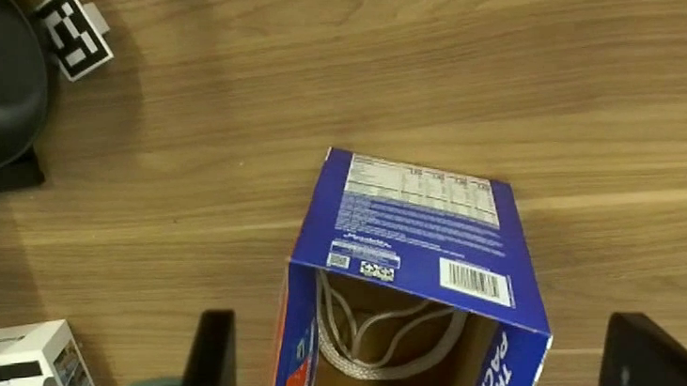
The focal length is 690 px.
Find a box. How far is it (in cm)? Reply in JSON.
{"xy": [412, 228], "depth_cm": 47.9}
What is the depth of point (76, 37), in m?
0.583
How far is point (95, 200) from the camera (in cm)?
67.3
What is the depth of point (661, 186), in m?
0.588
